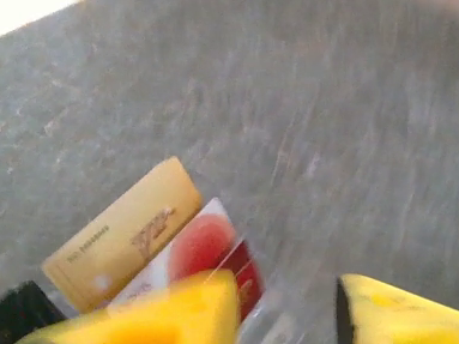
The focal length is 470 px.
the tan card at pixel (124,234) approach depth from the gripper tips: 12.9 cm.
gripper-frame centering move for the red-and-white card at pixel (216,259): Left by 4.1 cm; down by 11.8 cm.
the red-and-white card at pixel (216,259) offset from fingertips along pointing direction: 14.6 cm.
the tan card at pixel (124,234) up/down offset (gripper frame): Down by 8.7 cm.
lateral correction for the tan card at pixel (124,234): Left by 8.5 cm.
